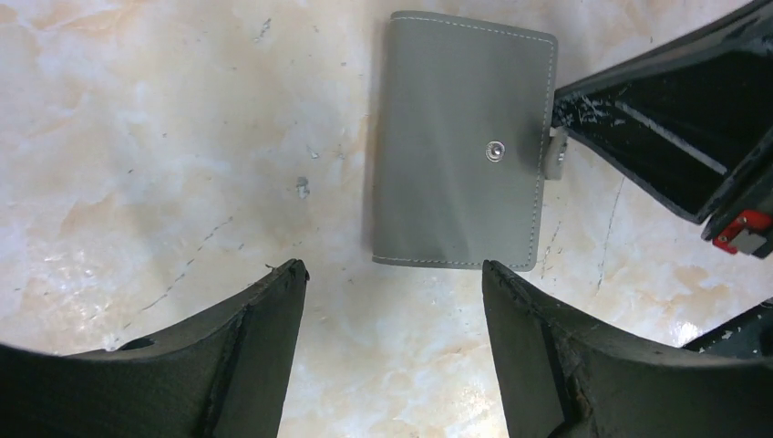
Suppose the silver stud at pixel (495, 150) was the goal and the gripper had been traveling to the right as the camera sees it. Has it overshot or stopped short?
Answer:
Stopped short
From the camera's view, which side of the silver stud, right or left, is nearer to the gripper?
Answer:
Left
